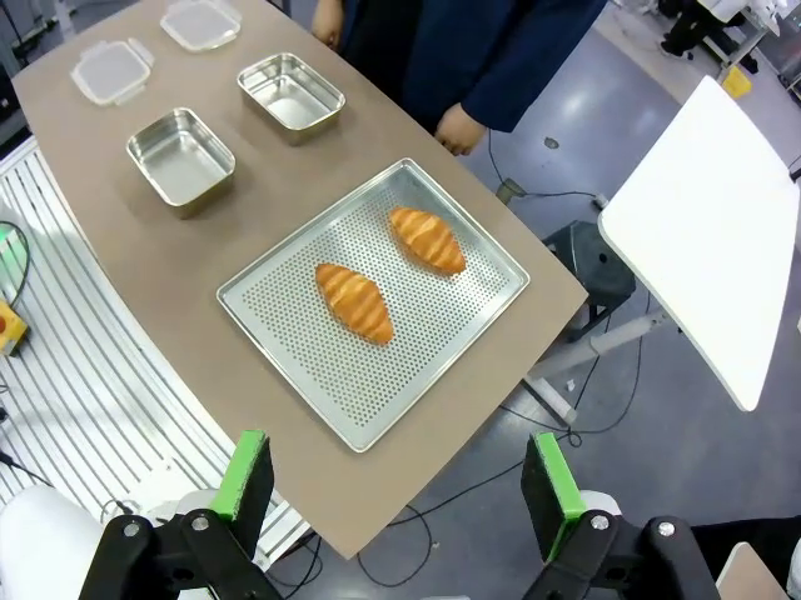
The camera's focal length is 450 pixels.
The breadth of the croissant seen at <354, 299> is about 6.8 cm.
Along the camera's viewing axis, the croissant seen at <354, 299> is 61.8 cm out.
The estimate for the length of the croissant seen at <354, 299> is 14.5 cm.
In this image, the depth of the perforated tray is roughly 62.6 cm.
distance from the lid seen at <202, 25> to the croissant seen at <354, 299> is roughly 72.6 cm
